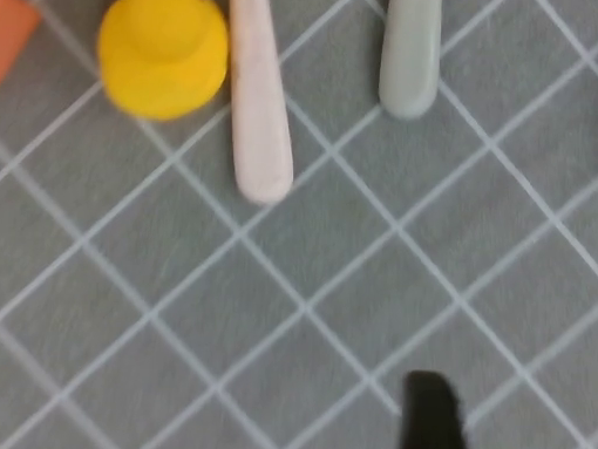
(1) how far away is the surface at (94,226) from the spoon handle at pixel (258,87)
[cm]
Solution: Approximately 9.2cm.
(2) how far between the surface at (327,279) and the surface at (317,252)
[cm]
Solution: Approximately 1.2cm.
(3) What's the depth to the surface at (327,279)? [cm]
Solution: Approximately 29.8cm.
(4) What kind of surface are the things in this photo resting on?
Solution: A grey surface with a pale diagonal grid
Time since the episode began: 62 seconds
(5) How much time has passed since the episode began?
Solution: 62 seconds have passed since the episode began.
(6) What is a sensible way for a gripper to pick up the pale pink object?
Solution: Grip across its narrow handle
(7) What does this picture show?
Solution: A close view of a grey, grid-patterned surface with a rounded yellow object, a pale pink handle, a grey handle and part of an orange object near the top, and a blurry dark shape at the bottom.
